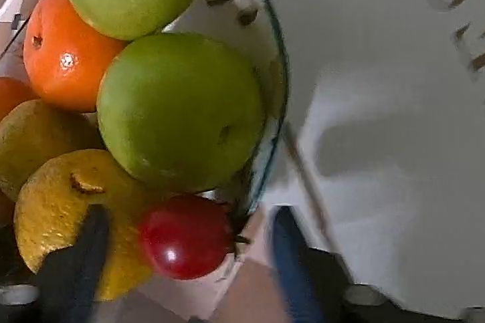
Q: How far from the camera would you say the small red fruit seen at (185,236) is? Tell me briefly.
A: The distance from the camera to the small red fruit seen at (185,236) is 5.0 inches.
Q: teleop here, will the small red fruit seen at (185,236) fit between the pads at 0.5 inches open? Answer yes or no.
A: No.
